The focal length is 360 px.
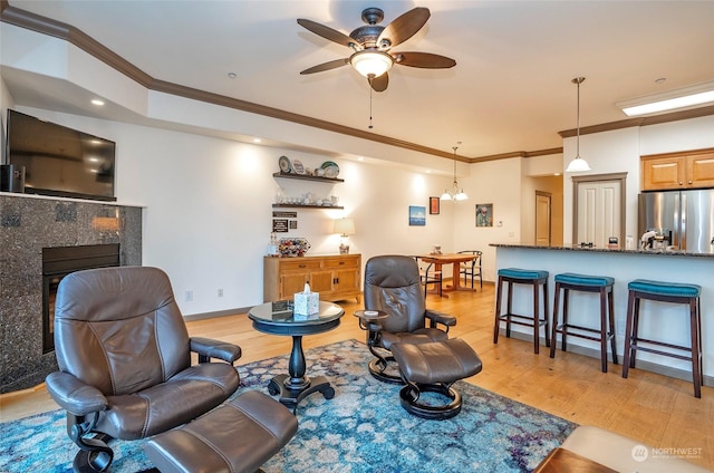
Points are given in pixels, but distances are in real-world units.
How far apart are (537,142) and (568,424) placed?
566 centimetres

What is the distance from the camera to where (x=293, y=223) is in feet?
18.8

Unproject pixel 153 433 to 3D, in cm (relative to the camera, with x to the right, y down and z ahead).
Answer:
(-93, 90, 167)

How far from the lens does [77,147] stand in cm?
355

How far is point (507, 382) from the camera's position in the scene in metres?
3.00

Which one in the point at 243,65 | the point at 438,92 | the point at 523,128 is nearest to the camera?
the point at 243,65

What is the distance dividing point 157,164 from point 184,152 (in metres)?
0.37

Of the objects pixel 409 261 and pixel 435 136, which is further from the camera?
pixel 435 136

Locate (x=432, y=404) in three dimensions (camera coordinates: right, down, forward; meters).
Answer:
(0.53, 1.18, 2.56)

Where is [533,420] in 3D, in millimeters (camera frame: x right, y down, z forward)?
(1159, 1203, 2385)

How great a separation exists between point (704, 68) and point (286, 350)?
5074 mm

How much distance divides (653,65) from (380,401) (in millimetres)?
4063

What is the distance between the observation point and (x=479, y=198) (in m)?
8.38

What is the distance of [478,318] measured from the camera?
5.07 m

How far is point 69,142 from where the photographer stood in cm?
346

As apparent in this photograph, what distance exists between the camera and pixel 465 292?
6.98 m

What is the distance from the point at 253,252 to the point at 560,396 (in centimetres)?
410

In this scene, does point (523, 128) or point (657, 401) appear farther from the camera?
point (523, 128)

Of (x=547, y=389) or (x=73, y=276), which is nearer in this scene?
(x=73, y=276)

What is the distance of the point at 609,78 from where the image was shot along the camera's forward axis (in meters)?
3.89

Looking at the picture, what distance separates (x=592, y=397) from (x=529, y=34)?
2.93 metres

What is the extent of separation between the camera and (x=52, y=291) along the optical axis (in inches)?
123

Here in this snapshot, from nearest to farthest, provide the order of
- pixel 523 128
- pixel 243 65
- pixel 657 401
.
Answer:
pixel 657 401 < pixel 243 65 < pixel 523 128
